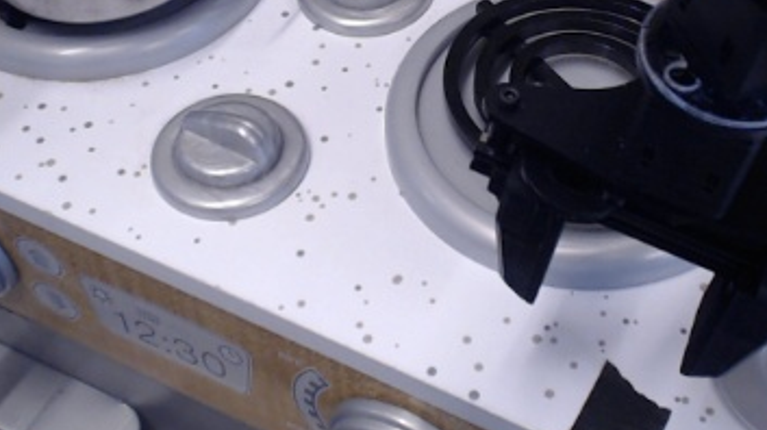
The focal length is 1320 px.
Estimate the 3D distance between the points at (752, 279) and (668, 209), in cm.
3.2
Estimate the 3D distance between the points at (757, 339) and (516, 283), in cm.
6.6
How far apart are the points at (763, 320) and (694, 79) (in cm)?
8.1
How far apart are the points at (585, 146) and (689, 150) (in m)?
0.033
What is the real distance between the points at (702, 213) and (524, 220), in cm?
4.8
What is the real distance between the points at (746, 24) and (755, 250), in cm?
9.3
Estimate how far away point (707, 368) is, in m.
0.359
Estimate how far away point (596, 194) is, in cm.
34.2
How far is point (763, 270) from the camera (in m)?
0.329
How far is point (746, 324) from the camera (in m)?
0.336
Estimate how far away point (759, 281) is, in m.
0.327
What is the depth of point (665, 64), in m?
0.289
